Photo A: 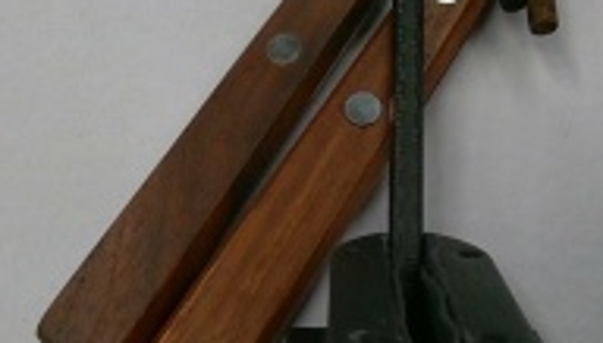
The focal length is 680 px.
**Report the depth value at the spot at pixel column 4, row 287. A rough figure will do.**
0.12 m

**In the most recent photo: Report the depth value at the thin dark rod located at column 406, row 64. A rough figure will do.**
0.11 m

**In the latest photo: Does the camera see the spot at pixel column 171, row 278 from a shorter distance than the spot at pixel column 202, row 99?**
yes

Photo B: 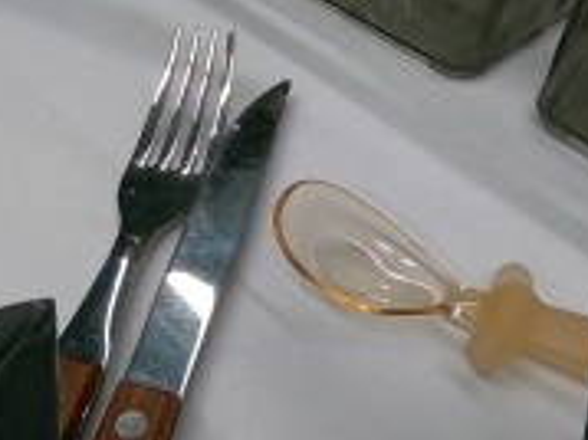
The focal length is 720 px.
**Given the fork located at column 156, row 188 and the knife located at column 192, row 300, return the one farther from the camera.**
the fork

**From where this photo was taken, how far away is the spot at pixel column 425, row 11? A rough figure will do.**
0.22 m

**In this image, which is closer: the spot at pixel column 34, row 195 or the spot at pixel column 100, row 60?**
the spot at pixel column 34, row 195

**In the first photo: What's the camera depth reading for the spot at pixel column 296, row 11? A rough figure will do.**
0.12 m

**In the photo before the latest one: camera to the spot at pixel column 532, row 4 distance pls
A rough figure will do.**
0.12 m

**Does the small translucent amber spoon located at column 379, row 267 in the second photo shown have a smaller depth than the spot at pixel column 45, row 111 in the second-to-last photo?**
no

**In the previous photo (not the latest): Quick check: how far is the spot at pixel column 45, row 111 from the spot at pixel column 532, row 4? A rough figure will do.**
0.09 m

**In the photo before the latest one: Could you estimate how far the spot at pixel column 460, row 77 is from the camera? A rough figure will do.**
0.12 m

